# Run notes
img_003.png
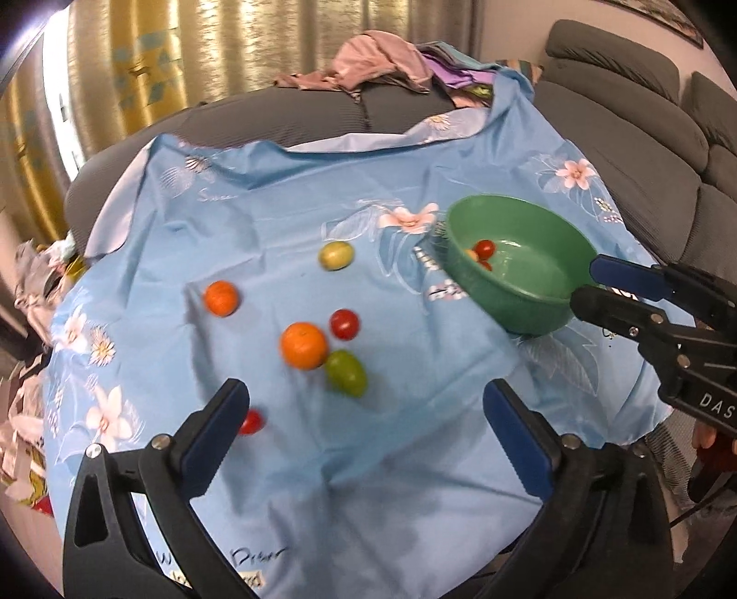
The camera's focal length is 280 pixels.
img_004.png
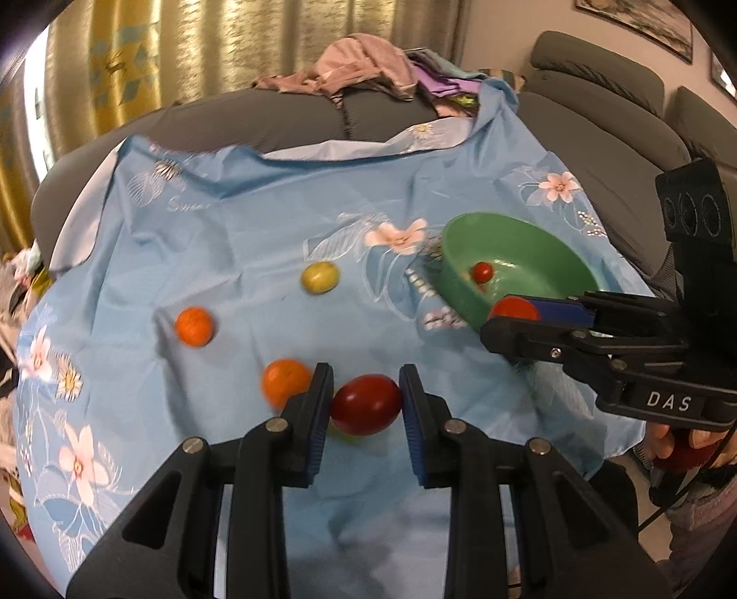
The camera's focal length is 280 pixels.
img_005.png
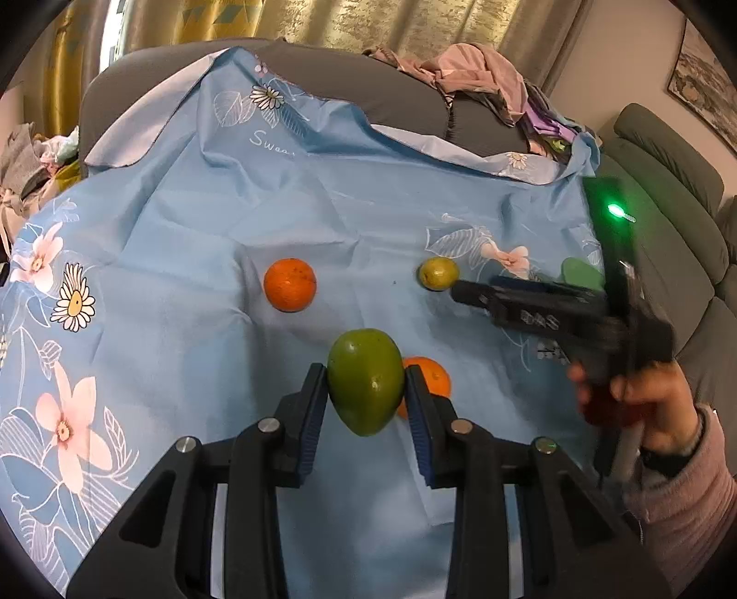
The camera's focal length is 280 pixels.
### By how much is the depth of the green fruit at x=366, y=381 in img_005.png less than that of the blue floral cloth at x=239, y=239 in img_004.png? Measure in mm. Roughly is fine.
265 millimeters.

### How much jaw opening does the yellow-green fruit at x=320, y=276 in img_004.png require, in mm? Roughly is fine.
46 millimeters.

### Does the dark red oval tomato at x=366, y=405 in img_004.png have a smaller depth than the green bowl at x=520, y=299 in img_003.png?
Yes.

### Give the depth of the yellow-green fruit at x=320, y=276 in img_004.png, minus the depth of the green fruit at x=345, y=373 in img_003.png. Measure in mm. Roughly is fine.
75 millimeters.

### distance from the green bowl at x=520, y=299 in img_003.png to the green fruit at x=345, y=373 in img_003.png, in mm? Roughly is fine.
170 millimeters.

